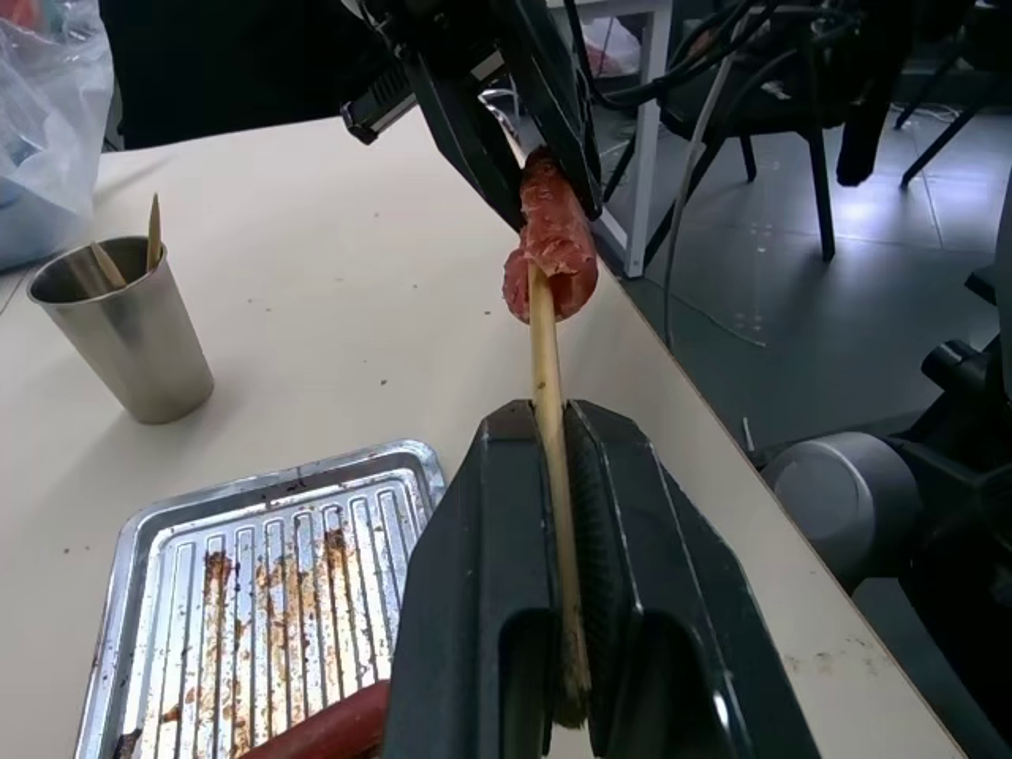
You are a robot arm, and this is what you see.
(1) How far is the wooden skewer from me, looking through this camera?
Options: 10.3 centimeters | 15.1 centimeters
Solution: 10.3 centimeters
(2) Checking: how far is the grey metal cup from my camera right now?
Options: 30.0 centimeters | 15.8 centimeters | 8.3 centimeters
Solution: 30.0 centimeters
(3) Estimate the true distance between the grey metal cup and the wooden skewer.
Options: 14.6 centimeters | 50.5 centimeters | 27.1 centimeters | 7.8 centimeters
Solution: 27.1 centimeters
(4) Any idea how wide the grey metal cup is?
Options: 9.9 centimeters | 5.6 centimeters
Solution: 5.6 centimeters
